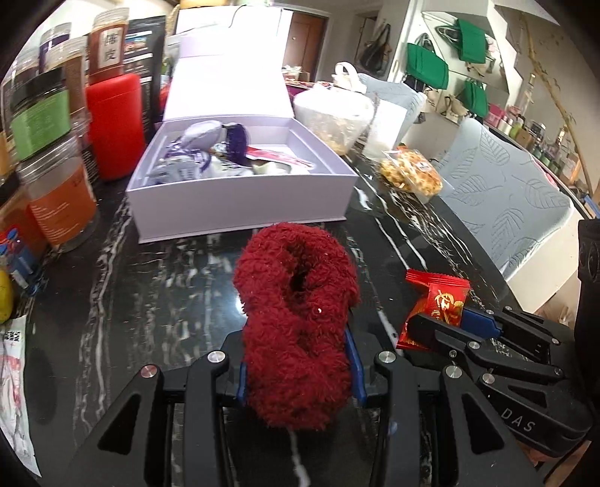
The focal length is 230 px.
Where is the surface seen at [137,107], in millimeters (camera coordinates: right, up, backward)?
(-229, 207, -215)

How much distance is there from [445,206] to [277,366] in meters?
0.424

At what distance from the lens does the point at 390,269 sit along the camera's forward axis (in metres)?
0.220

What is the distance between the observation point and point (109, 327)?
0.408 ft

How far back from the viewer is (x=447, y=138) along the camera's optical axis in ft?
5.604

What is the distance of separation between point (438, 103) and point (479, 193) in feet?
6.442

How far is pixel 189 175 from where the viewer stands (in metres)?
0.194

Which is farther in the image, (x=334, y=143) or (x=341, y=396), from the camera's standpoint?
(x=334, y=143)

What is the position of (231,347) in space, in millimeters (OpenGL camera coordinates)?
(-27, -38, -85)

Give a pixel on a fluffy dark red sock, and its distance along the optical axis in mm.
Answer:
[296, 318], 90 mm

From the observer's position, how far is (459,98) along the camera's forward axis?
1522 millimetres

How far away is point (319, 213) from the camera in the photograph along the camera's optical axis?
9.54 inches

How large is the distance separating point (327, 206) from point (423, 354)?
0.173 m

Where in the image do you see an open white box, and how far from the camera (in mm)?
(240, 202), 199 mm

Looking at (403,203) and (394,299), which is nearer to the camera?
(394,299)

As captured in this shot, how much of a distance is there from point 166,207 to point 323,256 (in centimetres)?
14.4

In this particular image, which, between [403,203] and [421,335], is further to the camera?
[403,203]

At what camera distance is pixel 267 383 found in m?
0.072

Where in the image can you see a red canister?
(114, 124)

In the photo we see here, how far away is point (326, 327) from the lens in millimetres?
93
